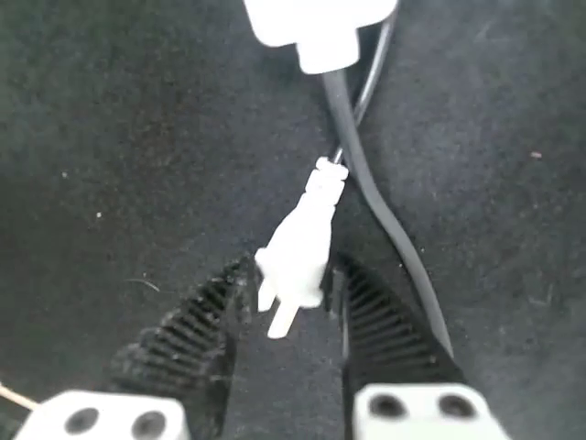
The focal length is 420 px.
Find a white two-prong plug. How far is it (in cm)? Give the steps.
Position in the image: (291, 263)
Edges: (276, 337), (308, 179)
Span in the image = √((308 - 276)² + (337 - 179)²) = 161 px
Real span ≈ 5.0 cm
Distance = focal length · real span / span in the image = 420 · 5.0 / 161 = 13.0 cm
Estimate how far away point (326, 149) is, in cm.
11.5
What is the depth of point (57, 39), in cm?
10.5
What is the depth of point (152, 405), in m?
0.07
